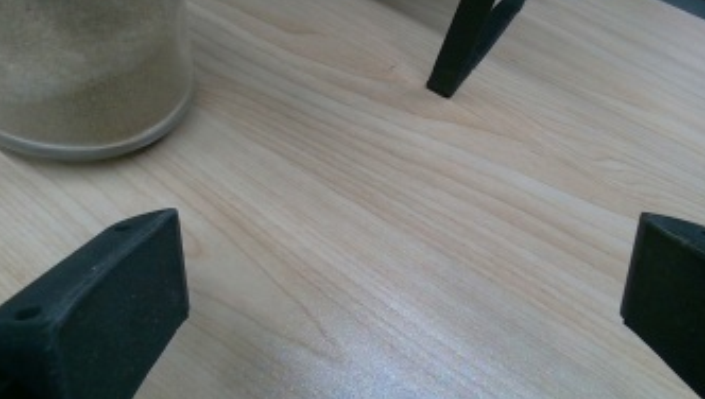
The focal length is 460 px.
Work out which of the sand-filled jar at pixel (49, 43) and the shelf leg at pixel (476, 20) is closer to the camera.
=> The sand-filled jar
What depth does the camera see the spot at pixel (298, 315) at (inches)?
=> About 5.5 inches
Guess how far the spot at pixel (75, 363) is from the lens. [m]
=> About 0.061 meters
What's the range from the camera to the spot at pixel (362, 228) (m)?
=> About 0.167 meters
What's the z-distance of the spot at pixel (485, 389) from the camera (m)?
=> About 0.137 meters
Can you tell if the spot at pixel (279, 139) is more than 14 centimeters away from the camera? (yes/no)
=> Yes
